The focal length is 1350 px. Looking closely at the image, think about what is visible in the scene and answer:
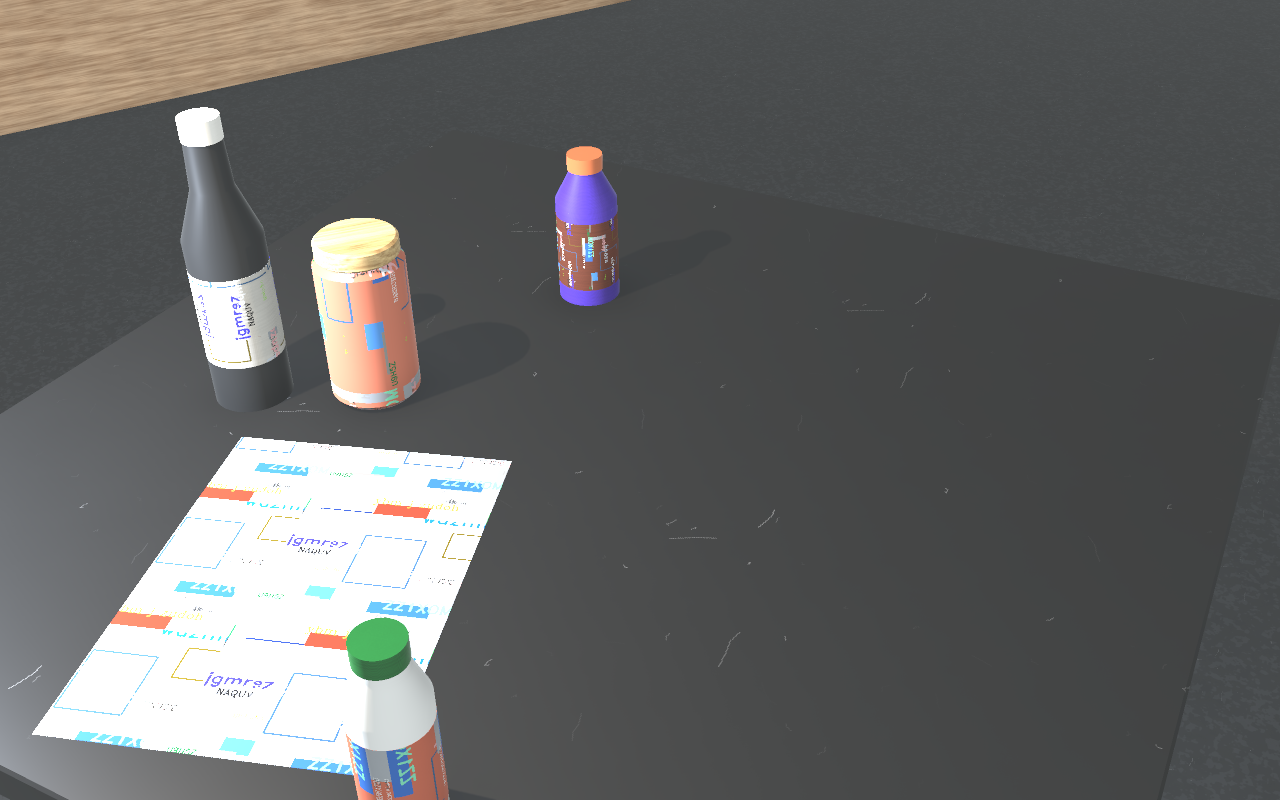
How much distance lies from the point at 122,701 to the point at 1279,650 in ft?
5.297

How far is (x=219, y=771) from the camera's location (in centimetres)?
75.2

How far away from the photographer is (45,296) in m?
2.753

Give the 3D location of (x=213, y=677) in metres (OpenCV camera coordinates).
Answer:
(-0.257, 0.167, 0.811)

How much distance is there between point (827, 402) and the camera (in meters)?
1.046

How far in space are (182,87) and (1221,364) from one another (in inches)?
125.55

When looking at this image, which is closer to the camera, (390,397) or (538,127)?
(390,397)

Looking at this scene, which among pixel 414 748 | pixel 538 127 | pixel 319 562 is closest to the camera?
pixel 414 748

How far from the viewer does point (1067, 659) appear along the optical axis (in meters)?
0.814

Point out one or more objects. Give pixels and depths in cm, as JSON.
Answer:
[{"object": "bottle", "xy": [587, 231], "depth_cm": 113.4}]

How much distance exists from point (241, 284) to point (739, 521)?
0.402 m

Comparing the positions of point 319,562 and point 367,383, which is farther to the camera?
point 367,383

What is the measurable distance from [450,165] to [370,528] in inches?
23.66

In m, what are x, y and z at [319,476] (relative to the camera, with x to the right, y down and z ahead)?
(-0.232, 0.055, 0.976)

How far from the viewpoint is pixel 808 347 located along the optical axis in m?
1.113

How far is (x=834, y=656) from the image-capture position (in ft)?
2.686

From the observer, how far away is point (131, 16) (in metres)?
3.491

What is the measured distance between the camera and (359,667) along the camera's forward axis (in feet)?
2.111
